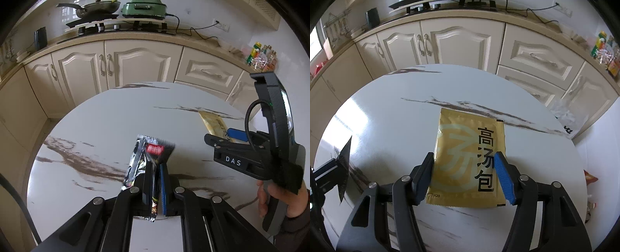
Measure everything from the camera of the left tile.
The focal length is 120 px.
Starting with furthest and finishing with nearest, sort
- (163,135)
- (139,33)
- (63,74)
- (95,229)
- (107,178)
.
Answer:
1. (63,74)
2. (139,33)
3. (163,135)
4. (107,178)
5. (95,229)

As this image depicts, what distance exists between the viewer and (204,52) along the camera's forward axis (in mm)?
469

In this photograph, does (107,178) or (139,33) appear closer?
(107,178)

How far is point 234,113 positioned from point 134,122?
8.02 inches

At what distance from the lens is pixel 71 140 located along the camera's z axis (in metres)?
0.127

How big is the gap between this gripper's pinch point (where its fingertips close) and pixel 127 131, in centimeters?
5.6

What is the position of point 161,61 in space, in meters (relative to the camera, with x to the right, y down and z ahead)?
(0.029, -0.382, 0.537)

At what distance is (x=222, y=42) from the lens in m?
0.686

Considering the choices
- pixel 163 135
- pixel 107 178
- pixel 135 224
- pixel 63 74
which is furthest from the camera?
pixel 63 74

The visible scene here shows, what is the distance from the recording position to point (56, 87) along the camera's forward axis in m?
0.615

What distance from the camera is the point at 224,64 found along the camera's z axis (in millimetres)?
502

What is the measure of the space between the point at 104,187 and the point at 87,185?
1.8 cm

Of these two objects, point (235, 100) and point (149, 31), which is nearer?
point (149, 31)

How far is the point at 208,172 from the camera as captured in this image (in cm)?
13.0

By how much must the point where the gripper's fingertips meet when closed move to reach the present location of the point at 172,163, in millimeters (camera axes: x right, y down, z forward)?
(19, -5, 1)

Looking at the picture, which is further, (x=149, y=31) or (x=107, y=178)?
(x=149, y=31)

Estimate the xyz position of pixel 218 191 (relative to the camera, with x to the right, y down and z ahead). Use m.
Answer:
(0.073, 0.062, 0.117)

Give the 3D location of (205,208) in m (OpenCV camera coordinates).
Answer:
(0.030, 0.043, 0.060)

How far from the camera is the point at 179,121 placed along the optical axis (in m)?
0.171

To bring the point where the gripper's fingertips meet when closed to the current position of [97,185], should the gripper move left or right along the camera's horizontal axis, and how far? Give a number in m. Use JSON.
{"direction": "left", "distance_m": 0.057}

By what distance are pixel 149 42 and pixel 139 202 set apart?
24.38 inches

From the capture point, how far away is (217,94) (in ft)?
2.201

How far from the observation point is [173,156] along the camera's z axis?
137mm

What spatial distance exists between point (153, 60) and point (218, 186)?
0.610 meters

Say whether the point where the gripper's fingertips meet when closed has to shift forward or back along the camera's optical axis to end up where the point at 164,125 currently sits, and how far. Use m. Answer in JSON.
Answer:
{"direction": "forward", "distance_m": 0.033}

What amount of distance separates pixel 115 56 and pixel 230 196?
2.270 ft

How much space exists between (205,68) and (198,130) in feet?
1.837
